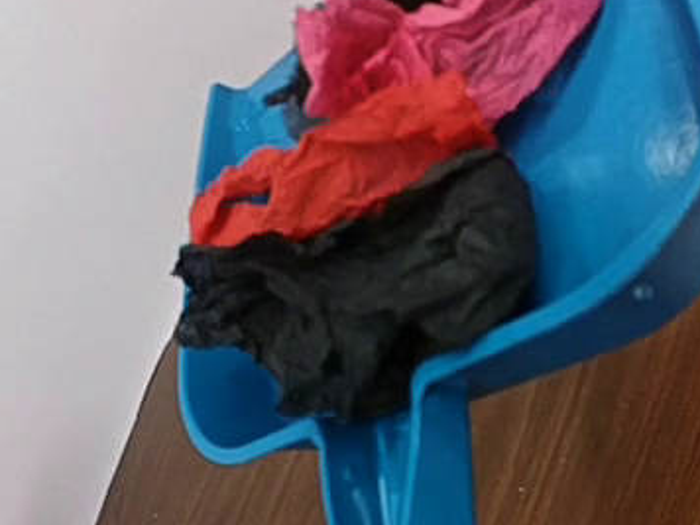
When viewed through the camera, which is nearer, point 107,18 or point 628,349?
point 628,349

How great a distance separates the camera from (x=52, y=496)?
60.8cm

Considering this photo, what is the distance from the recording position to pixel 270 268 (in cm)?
9.6

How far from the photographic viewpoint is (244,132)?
0.552ft

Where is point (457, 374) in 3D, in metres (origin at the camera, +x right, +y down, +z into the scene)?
(0.013, 0.014, 0.079)

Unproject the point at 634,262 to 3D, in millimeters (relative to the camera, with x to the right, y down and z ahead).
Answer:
(29, -1, 64)

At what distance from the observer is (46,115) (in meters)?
0.588

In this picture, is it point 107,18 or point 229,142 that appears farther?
point 107,18

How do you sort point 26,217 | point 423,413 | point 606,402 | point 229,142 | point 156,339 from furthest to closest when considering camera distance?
point 156,339, point 26,217, point 606,402, point 229,142, point 423,413

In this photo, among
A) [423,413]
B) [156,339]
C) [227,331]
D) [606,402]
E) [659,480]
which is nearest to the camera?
[423,413]

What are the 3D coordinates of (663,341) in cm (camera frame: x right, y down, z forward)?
(12.6, 3.0, 24.4)

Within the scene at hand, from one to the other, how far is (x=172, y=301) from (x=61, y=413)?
0.161 meters

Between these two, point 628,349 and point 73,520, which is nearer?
point 628,349

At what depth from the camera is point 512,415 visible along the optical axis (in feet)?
0.936

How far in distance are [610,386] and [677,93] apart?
0.649ft

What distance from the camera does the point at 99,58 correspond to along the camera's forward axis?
609 mm

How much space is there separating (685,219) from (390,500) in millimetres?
53

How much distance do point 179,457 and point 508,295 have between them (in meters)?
0.490

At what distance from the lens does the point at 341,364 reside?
0.285ft

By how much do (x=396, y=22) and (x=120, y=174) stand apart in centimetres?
58.7

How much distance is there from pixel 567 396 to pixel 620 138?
203 millimetres

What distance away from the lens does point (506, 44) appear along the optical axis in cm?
9.3

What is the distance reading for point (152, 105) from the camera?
64.0 cm
